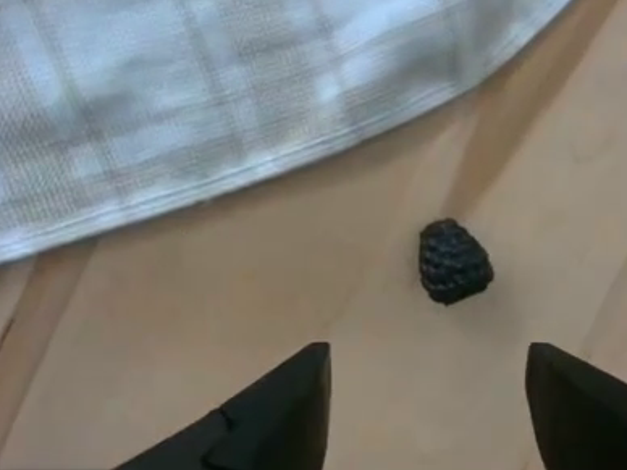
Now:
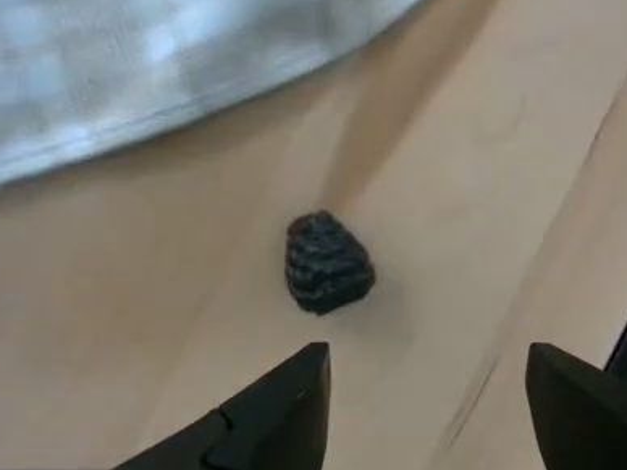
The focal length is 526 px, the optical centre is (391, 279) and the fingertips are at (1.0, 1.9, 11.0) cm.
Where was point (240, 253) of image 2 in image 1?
[382, 252]
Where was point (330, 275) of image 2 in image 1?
[460, 270]
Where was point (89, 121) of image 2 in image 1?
[275, 148]
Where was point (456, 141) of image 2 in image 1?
[557, 160]
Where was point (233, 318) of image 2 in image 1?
[375, 307]
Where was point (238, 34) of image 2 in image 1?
[387, 79]
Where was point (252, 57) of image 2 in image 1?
[397, 96]
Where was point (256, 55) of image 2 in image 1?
[399, 94]
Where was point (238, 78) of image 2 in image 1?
[385, 112]
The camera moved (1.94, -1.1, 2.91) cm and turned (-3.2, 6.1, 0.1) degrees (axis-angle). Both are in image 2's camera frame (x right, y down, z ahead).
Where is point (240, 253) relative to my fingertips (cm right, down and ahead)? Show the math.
Same point in image 1: (382, 252)
Lens distortion: small
Without the rotation = (382, 252) rotated by (3.2, -6.1, -0.1) degrees = (325, 222)
Shift in x = 325 − 240 = 85 px
Pixels from centre = 325 − 391 = -66 px
Depth = (focal length × move right − pixels from centre × move ahead) ÷ shift = (526 × 1.94 − (-66) × 2.91) ÷ 85 = (1020.44 − (-192.06)) ÷ 85 = 1212.5 ÷ 85 = 14.3 cm
Right of the camera = (x − centre x) × depth ÷ focal length = (240 − 391) × 14.3 ÷ 526 = -4.1 cm
Down from the camera = (y − centre y) × depth ÷ focal length = (253 − 279) × 14.3 ÷ 526 = -0.7 cm
From the fingertips = (right, down, depth) − fingertips = (-4.1, -0.7, 14.3) − (1.0, 1.9, 11.0) = (-5.1, -2.6, 3.3) cm
Would closing now pinch that exact spot? no
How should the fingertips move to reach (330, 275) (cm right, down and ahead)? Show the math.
Same point in image 1: (460, 270)
Lens distortion: small
Without the rotation = (460, 270) rotated by (3.2, -6.1, -0.1) degrees = (404, 241)
Shift in x = 404 − 330 = 74 px
Pixels from centre = 404 − 391 = 13 px
Depth = (focal length × move right − pixels from centre × move ahead) ÷ shift = (526 × 1.94 − 13 × 2.91) ÷ 74 = (1020.44 − 37.83) ÷ 74 = 982.61 ÷ 74 = 13.3 cm
Right of the camera = (x − centre x) × depth ÷ focal length = (330 − 391) × 13.3 ÷ 526 = -1.5 cm
Down from the camera = (y − centre y) × depth ÷ focal length = (275 − 279) × 13.3 ÷ 526 = -0.1 cm
From the fingertips = (right, down, depth) − fingertips = (-1.5, -0.1, 13.3) − (1.0, 1.9, 11.0) = (-2.5, -2.0, 2.3) cm
Would closing now pinch that exact spot? no
